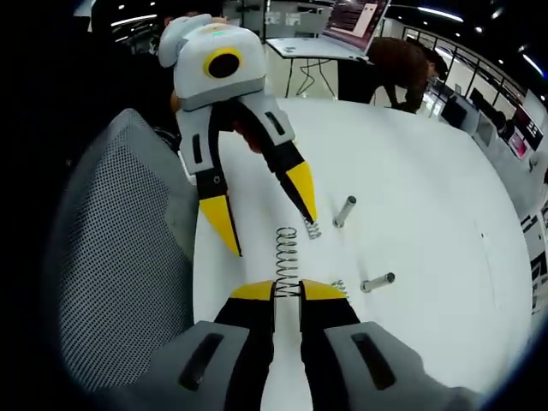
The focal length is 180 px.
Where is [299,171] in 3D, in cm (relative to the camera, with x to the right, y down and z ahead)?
(1.4, -2.5, 14.2)

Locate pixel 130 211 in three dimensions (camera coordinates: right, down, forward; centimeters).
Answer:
(-17.7, 1.0, 15.8)

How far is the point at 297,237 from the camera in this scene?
0.232 metres

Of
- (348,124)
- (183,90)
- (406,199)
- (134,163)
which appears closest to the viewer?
(183,90)

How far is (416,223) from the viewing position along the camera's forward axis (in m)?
0.246

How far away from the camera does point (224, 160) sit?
1.023ft

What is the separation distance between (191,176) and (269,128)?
7.5 cm

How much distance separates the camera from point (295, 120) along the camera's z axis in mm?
390

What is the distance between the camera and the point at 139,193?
6.85 inches

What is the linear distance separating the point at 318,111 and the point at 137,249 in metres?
0.474

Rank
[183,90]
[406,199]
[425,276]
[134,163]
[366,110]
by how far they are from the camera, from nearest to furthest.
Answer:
[183,90], [134,163], [425,276], [406,199], [366,110]

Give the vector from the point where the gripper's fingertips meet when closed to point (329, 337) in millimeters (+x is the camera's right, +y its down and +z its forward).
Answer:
(13, -13, -75)

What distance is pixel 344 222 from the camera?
247mm

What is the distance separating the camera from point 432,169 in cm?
32.6

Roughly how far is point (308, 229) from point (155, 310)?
22.5 centimetres

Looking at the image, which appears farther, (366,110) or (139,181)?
(366,110)

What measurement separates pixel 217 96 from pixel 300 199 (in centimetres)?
10.9

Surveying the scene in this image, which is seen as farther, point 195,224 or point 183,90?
point 195,224

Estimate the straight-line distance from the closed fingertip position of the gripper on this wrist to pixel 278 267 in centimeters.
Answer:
8.6

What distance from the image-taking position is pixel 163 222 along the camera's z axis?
0.678 ft

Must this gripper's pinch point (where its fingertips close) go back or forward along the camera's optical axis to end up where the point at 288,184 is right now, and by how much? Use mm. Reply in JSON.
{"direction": "forward", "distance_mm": 20}

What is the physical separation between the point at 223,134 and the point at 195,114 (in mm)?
246

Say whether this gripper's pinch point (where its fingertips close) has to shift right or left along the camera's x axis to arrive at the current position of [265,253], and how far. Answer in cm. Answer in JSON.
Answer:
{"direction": "left", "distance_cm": 2.3}

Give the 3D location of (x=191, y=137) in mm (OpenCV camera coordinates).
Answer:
(-73, -53, 127)

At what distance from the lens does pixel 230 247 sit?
129 mm

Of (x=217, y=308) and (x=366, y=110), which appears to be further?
(x=366, y=110)

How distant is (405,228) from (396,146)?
22.5cm
